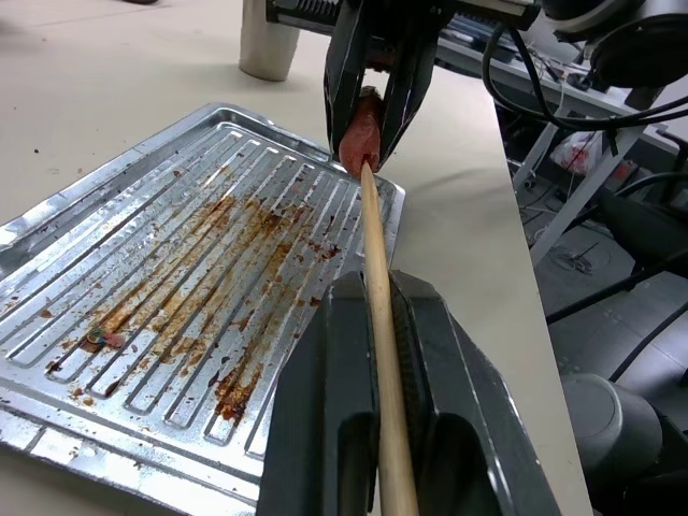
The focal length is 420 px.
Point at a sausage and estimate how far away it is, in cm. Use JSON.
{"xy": [362, 131], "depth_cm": 16.1}
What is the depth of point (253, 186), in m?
0.242
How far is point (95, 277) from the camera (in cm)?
16.2
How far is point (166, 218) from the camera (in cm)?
19.9
